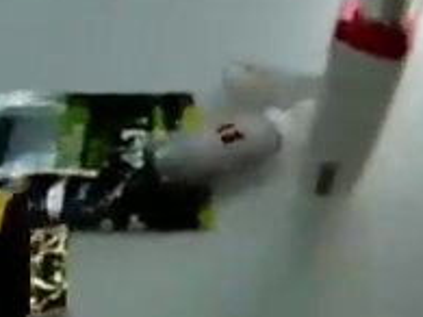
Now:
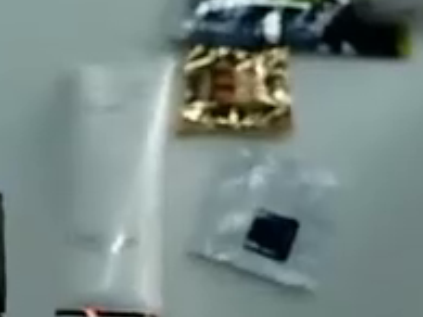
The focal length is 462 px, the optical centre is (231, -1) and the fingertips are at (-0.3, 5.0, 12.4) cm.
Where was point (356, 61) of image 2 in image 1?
[146, 236]
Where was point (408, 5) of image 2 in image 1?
[205, 169]
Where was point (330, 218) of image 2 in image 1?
out of view
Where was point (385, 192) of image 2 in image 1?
out of view
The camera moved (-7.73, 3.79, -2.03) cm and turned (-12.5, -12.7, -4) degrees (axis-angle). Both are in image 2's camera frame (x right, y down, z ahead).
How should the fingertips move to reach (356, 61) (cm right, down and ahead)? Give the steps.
Same point in image 1: (146, 236)
Lens distortion: too large to triangulate
Estimated depth: about 27.7 cm
Right of the camera: about 7.8 cm
Down from the camera: about 3.9 cm
Offset = (right, down, depth) - fingertips = (7.8, 3.9, 27.7) - (-0.3, 5.0, 12.4) = (8.1, -1.1, 15.3) cm
Would closing now pinch that exact spot? no
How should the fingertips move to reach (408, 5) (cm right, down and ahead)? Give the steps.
Same point in image 1: (205, 169)
Lens distortion: too large to triangulate
Estimated depth: about 28.7 cm
Right of the camera: about 11.6 cm
Down from the camera: about 0.4 cm
Offset = (right, down, depth) - fingertips = (11.6, 0.4, 28.7) - (-0.3, 5.0, 12.4) = (11.9, -4.6, 16.3) cm
Would closing now pinch that exact spot? no
